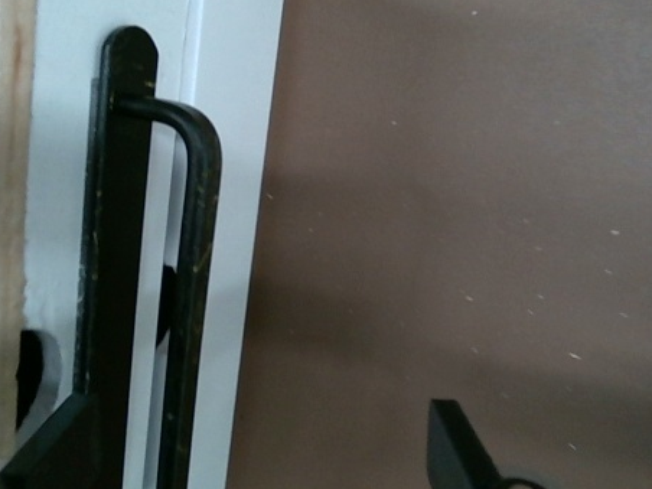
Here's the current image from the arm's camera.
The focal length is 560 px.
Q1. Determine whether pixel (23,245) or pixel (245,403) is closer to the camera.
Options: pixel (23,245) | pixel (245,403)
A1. pixel (23,245)

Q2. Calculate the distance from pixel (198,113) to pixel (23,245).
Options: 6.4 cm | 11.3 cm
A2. 6.4 cm

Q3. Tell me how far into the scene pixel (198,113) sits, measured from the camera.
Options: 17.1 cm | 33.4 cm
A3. 17.1 cm

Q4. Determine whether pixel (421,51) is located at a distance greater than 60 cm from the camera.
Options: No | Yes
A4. No

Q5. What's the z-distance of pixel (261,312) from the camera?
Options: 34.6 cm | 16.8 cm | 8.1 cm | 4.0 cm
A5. 34.6 cm

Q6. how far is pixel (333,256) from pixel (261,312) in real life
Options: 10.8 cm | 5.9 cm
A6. 5.9 cm

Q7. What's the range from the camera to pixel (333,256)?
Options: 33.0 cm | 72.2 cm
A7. 33.0 cm

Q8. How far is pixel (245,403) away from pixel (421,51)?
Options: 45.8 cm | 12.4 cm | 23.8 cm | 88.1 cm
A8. 23.8 cm

